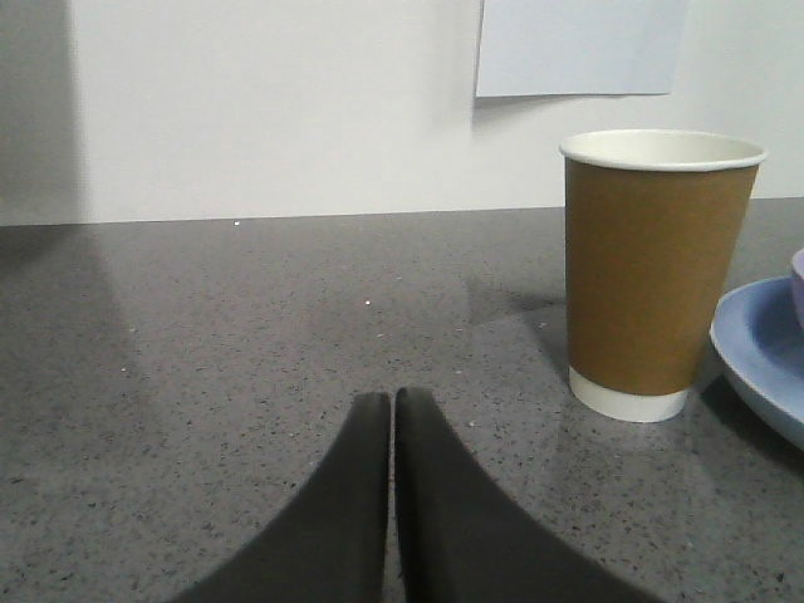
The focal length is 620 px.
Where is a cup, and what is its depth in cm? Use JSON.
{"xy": [655, 270], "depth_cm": 27.0}
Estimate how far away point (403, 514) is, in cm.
10.5
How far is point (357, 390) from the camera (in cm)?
31.7
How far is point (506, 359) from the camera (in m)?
0.35
